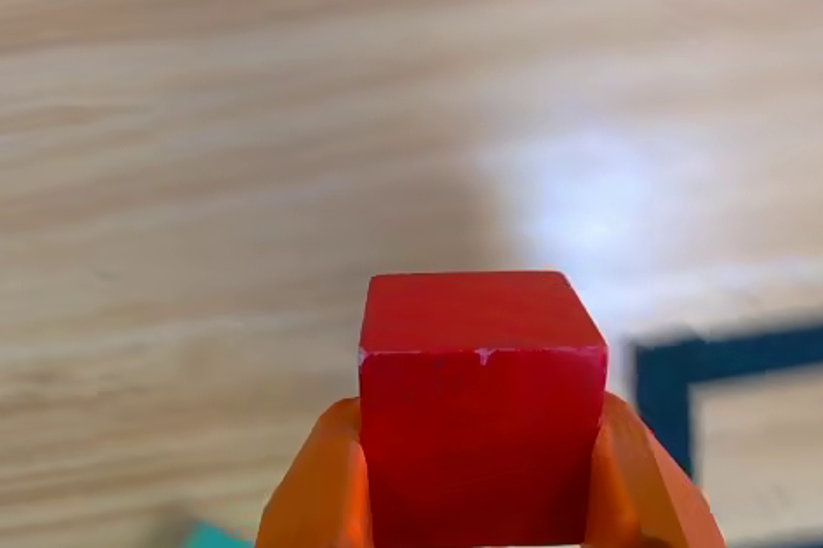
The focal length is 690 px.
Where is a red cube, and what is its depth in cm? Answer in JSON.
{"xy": [479, 364], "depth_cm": 10.6}
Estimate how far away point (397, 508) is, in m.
0.12
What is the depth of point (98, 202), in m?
0.19
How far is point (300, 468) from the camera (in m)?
0.11
